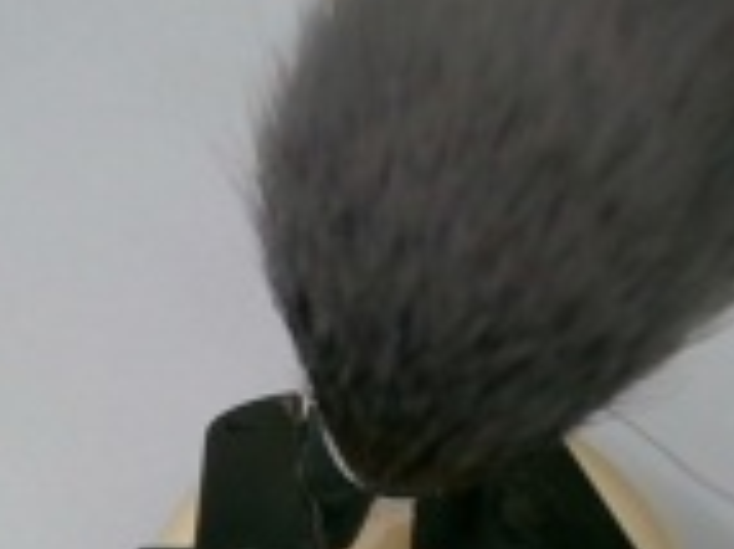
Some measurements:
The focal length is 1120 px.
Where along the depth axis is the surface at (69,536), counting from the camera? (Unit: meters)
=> About 0.297 m from the camera.
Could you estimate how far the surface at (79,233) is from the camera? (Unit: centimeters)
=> Close to 35.6 cm.
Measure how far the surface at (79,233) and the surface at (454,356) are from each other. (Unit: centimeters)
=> They're about 30.2 cm apart.
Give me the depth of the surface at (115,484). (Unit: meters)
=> Estimated at 0.305 m.
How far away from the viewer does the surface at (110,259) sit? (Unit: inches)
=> Roughly 13.8 in from the viewpoint.
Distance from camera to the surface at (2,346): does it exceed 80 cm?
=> no
